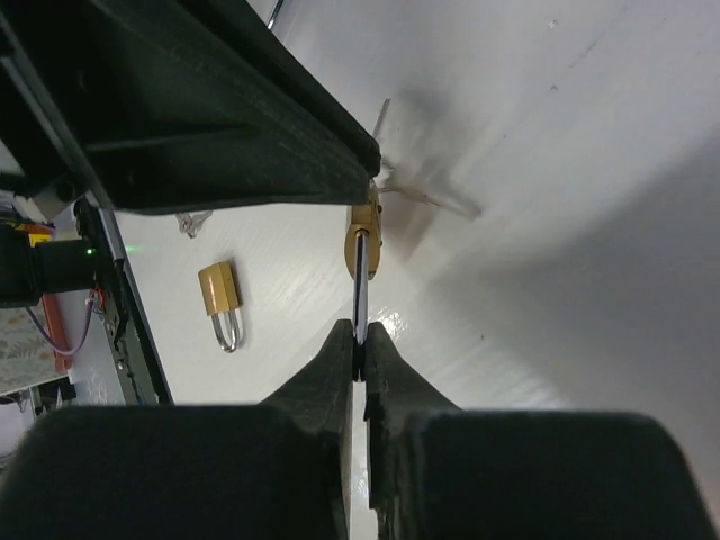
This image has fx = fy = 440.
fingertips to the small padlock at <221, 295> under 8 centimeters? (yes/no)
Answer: No.
